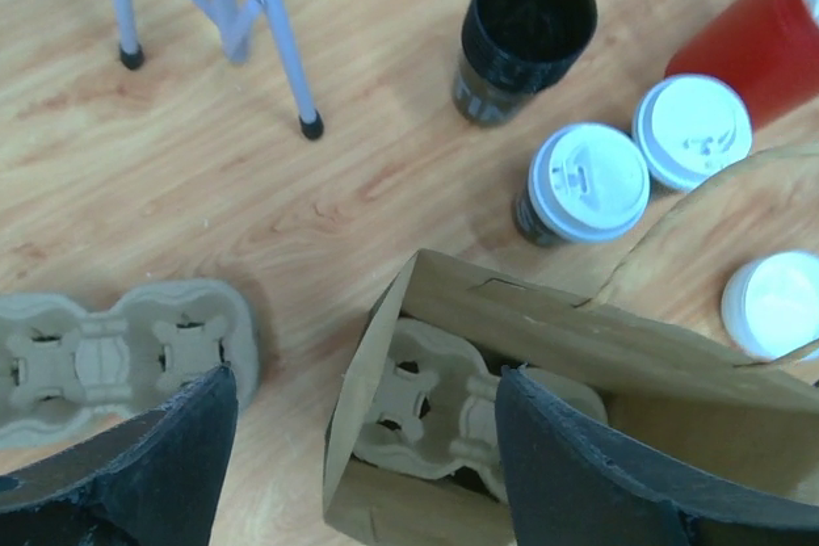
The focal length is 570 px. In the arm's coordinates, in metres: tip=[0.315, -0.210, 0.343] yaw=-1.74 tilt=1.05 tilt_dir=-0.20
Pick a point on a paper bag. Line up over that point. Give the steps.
Paper bag: at (764, 431)
Where the gripper would land: (355, 382)
Error right in the image: about 0.205 m
Error up in the image: about -0.020 m
Image right, in the arm's axes = (cos(yaw), sin(yaw)) = (cos(-1.74), sin(-1.74)) = (-0.168, -0.986)
Image up, in the arm's axes = (-sin(yaw), cos(yaw)) = (0.986, -0.168)
Move = error right * image right + error up * image up = 0.205 * (-0.168, -0.986) + (-0.020) * (0.986, -0.168) = (-0.054, -0.199) m
Target = tip + move = (0.315, -0.210) + (-0.054, -0.199) = (0.261, -0.409) m
Length of the move = sqrt((-0.054)^2 + (-0.199)^2) = 0.206 m
Already lined up (within 0.02 m)? 0.206 >= 0.02, so no
